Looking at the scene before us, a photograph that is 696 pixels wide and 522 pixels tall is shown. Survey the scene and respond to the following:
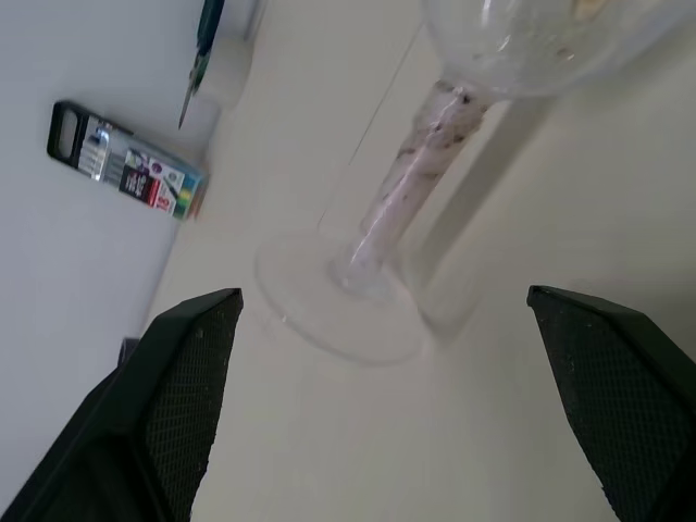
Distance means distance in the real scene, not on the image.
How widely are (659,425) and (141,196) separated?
57.8 centimetres

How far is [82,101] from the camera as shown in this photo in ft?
1.724

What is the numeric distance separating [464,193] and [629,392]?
10.8 centimetres

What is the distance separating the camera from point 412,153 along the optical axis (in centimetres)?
14.3

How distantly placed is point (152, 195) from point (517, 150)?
0.498 meters

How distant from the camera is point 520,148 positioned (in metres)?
0.145

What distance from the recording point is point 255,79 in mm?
472

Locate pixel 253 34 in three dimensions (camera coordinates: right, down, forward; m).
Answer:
(-0.104, -0.265, 0.495)

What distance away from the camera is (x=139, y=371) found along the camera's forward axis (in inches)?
2.47

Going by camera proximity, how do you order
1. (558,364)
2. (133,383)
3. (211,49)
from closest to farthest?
1. (133,383)
2. (558,364)
3. (211,49)

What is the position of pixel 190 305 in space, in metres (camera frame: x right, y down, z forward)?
(-0.030, 0.009, 0.085)

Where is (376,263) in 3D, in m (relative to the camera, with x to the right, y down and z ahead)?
(0.014, 0.001, 0.173)

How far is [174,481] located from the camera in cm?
6.4

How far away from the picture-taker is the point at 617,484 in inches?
2.82

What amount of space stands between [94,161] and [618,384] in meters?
0.600

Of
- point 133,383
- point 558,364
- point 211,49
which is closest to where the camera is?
point 133,383

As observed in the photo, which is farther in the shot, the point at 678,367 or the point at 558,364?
the point at 558,364

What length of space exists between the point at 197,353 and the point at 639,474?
7.4 centimetres

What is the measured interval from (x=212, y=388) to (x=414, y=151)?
100 millimetres

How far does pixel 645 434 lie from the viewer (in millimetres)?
65

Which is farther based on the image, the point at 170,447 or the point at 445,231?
the point at 445,231

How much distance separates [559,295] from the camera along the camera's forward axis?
9.2 cm

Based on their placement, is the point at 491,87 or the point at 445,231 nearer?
the point at 491,87
